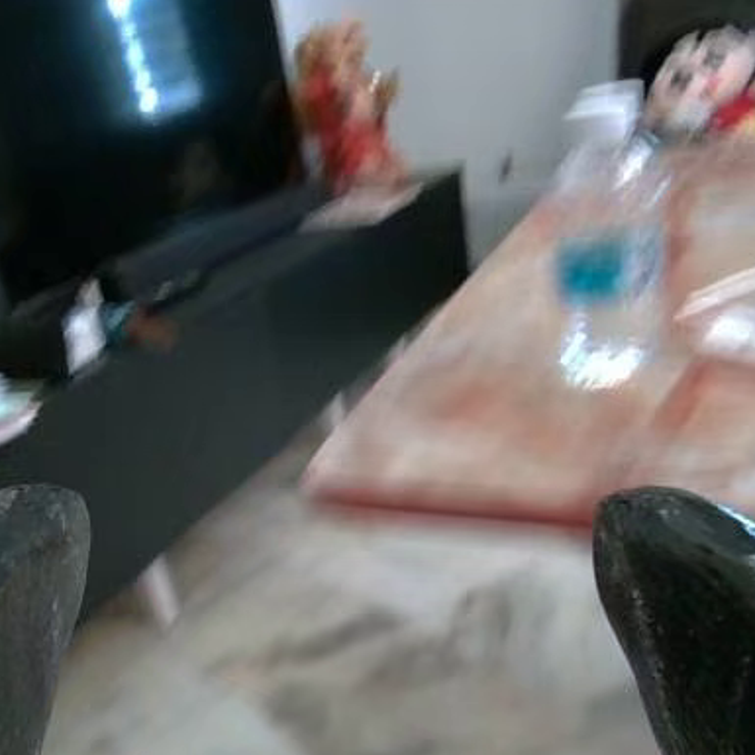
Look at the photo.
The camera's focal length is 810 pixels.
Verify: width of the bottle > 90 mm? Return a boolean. false
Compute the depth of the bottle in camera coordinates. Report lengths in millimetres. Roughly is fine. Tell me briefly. Roughly 393 mm from the viewpoint.
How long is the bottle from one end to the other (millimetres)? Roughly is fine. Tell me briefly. Around 149 mm long.
